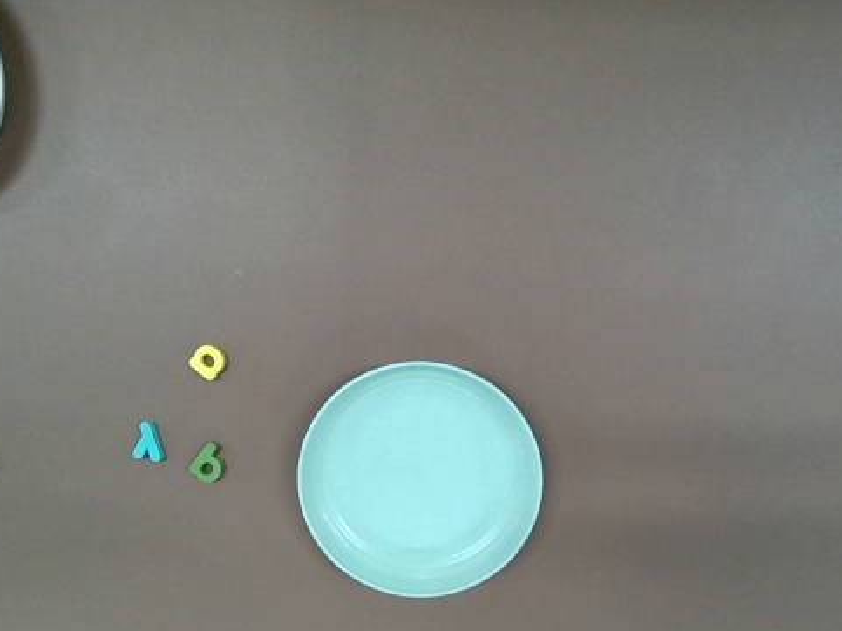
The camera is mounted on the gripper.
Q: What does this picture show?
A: A pale green round plate and three small colorful letter-shaped pieces sit on a plain brownish surface, with part of another object at the left edge.
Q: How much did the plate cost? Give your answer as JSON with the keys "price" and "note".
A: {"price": null, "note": "The price can't be told from the photo."}
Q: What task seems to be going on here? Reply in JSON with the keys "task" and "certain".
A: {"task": "possibly picking up small letter-shaped pieces and placing them on a plate", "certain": false}
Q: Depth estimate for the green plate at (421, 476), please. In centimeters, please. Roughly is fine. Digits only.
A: 57
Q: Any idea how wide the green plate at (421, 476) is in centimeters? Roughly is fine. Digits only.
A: 20
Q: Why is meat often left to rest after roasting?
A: So it keeps more of its juices.
